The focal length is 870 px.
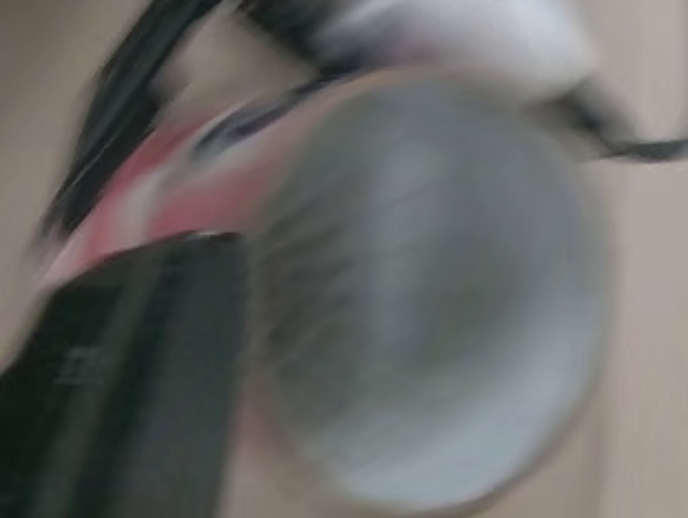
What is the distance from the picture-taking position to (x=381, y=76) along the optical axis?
0.14 meters

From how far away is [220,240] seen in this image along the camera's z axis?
0.09 meters

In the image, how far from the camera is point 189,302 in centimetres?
8.2

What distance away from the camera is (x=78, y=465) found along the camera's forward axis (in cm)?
6.1

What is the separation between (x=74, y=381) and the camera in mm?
65
